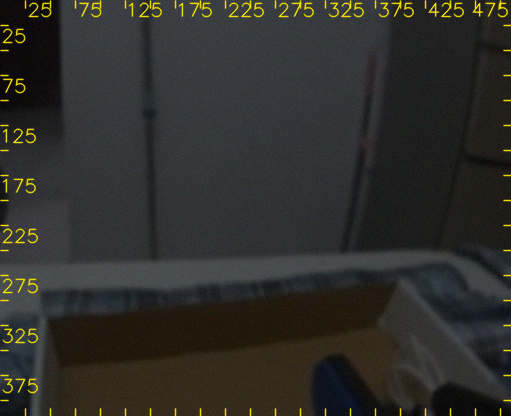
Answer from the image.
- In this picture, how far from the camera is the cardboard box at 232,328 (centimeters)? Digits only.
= 27.7
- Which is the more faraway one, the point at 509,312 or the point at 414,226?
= point at 414,226
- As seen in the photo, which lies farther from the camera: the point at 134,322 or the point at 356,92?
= point at 356,92
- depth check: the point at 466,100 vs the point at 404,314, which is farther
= point at 466,100
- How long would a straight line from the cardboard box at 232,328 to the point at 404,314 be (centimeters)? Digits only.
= 12.4
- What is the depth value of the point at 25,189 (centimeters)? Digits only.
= 233.5
